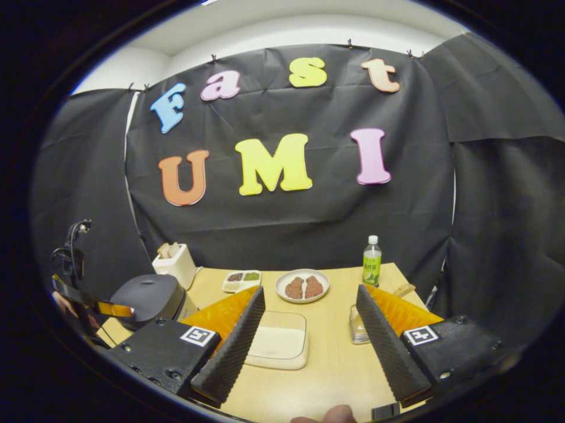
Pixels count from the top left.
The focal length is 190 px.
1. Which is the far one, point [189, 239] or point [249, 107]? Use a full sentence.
Of point [189, 239] and point [249, 107], the one with the larger depth is point [189, 239].
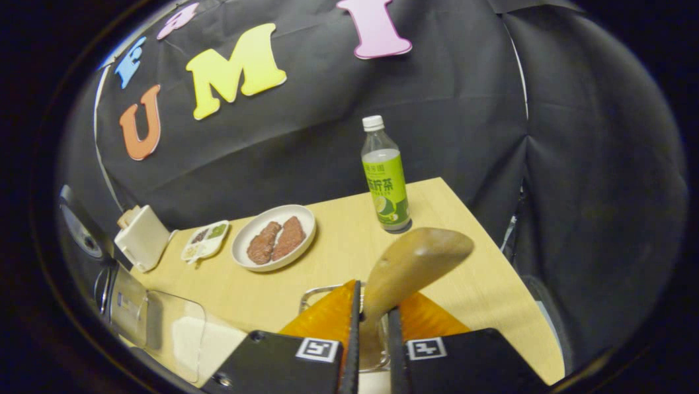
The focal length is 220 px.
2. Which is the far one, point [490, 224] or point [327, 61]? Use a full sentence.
Of point [490, 224] and point [327, 61], the one with the larger depth is point [490, 224].
